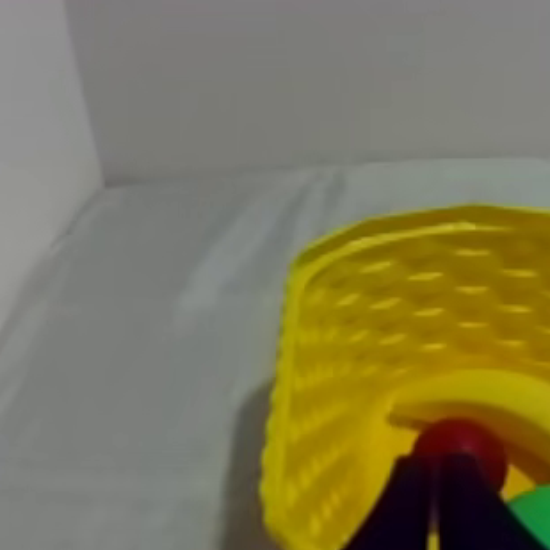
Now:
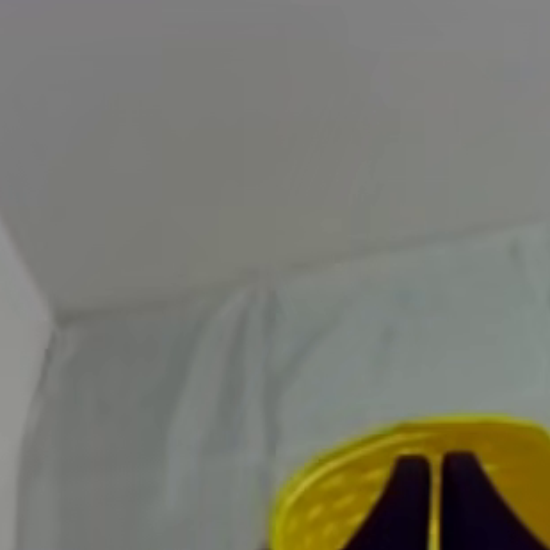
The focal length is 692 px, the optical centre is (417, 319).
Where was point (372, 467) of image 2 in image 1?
[426, 264]
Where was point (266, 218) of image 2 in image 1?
[347, 96]
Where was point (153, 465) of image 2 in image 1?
[167, 299]
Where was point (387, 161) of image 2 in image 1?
[482, 55]
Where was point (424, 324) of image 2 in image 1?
hidden
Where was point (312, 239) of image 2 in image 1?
[391, 129]
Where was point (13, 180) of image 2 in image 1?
[98, 14]
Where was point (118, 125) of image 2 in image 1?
out of view
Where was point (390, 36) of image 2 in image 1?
out of view
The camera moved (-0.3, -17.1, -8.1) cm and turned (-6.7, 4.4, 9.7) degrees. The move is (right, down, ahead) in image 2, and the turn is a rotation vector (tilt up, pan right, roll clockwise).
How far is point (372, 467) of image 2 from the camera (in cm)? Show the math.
Match in image 1: (426, 264)
Lens distortion: small
Without the rotation = (426, 264) rotated by (6.7, -4.4, -9.7) degrees = (356, 185)
Disparity in y = 185 - 467 = -282 px
Pixels from centre = 185 - 319 = -134 px
Depth = (focal length * move down - pixels from centre * move ahead) / disparity = (692 * (-17.1) - (-134) * (-8.1)) / (-282) = (-11833.2 - 1085.4) / (-282) = -12918.6 / (-282) = 45.8 cm
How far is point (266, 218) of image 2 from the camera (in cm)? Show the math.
Match in image 1: (347, 96)
Lens distortion: too large to triangulate
Depth by eye: about 69.6 cm
